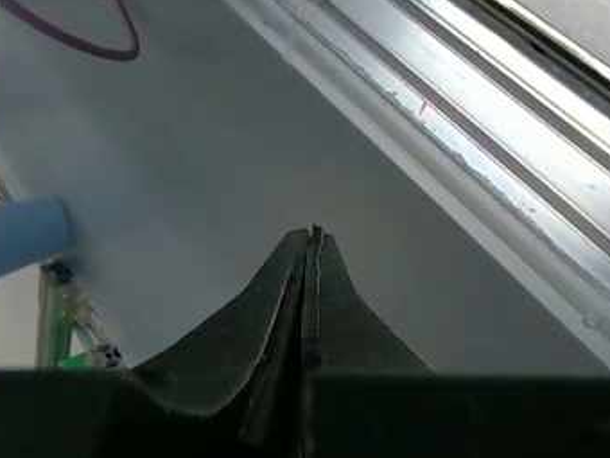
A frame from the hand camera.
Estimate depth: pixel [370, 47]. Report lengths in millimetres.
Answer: 352
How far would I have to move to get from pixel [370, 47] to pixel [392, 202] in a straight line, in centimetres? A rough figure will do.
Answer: 8
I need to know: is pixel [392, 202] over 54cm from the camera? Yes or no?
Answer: No.
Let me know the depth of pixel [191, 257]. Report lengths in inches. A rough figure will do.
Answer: 22
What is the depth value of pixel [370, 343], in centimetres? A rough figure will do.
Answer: 9
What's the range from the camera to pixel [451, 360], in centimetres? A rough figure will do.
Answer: 37
